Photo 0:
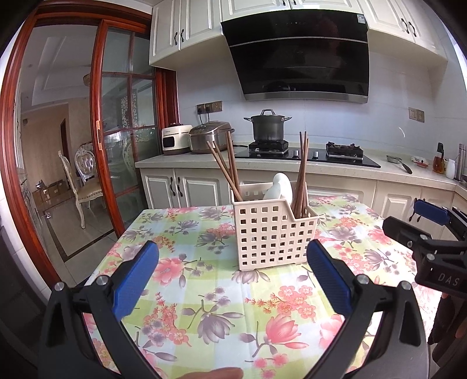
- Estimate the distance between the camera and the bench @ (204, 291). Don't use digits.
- two hundred seventy-nine millimetres
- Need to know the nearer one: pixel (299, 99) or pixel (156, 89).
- pixel (299, 99)
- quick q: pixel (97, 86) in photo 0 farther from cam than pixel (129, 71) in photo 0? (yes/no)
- no
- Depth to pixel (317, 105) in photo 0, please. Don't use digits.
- one thousand one hundred two millimetres
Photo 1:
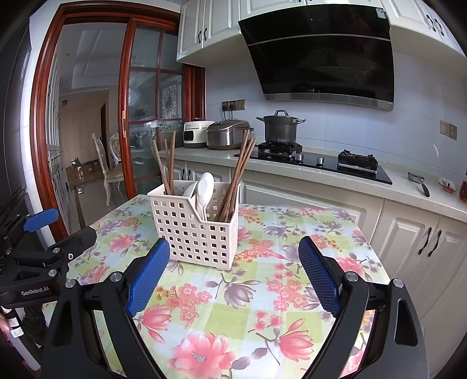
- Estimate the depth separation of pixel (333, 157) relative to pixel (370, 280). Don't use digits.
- seven hundred thirty-four millimetres
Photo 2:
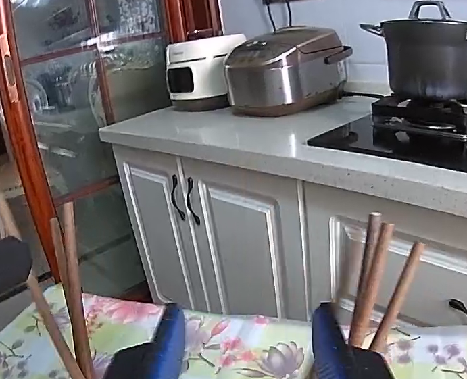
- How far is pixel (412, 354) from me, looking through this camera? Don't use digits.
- three hundred eighty-two millimetres
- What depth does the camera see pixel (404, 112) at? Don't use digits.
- seven hundred eighty-two millimetres
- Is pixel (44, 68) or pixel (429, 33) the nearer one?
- pixel (429, 33)
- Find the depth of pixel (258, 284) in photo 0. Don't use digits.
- two hundred ninety millimetres
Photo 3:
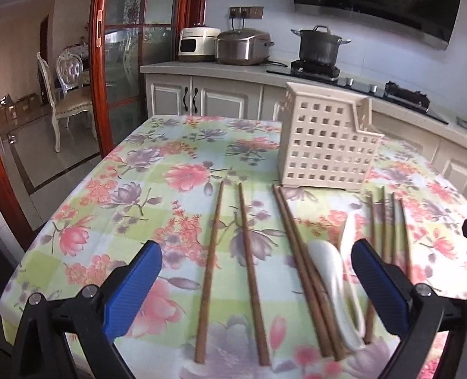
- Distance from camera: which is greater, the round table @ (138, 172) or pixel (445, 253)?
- the round table @ (138, 172)
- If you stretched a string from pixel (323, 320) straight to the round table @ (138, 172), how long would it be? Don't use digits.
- three hundred forty-eight millimetres
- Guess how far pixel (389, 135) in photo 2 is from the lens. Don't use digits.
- seven hundred sixty-two millimetres
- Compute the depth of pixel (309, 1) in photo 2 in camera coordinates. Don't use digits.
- one thousand two hundred fifty-one millimetres
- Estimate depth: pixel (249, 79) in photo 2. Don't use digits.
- one thousand thirty-six millimetres
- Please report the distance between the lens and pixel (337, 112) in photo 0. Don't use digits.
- one thousand forty-nine millimetres
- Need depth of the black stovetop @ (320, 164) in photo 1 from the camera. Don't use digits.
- seven hundred thirty-seven millimetres
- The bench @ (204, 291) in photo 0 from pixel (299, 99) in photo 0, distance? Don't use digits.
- one thousand three hundred thirty-one millimetres
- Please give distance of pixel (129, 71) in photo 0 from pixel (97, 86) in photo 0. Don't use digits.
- three hundred eighty-eight millimetres
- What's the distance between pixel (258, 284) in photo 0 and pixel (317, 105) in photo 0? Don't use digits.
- one thousand two hundred seventy millimetres
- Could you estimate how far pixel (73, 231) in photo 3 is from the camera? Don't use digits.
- two hundred fifty-two millimetres
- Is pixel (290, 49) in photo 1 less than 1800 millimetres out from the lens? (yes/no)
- yes
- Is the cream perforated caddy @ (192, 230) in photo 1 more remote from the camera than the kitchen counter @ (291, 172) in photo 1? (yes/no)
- no
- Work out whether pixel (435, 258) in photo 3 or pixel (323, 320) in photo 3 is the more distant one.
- pixel (435, 258) in photo 3
